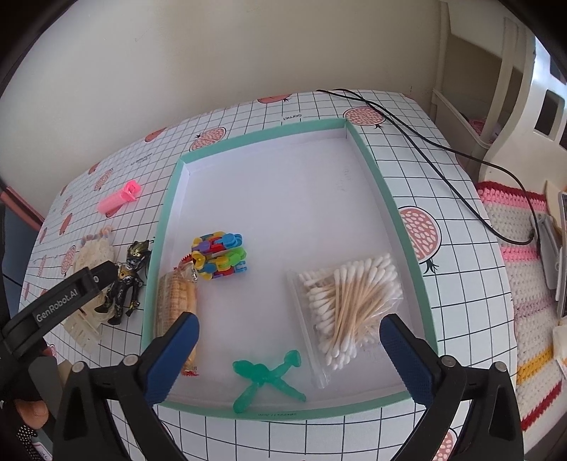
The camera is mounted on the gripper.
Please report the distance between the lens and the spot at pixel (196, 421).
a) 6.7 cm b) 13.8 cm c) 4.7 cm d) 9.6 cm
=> b
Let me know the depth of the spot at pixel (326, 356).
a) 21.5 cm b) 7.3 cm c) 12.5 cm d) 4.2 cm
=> c
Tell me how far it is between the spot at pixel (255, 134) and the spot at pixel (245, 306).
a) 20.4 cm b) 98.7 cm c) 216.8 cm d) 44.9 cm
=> a
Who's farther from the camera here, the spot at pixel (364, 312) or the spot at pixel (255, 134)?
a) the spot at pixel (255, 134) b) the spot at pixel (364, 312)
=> a
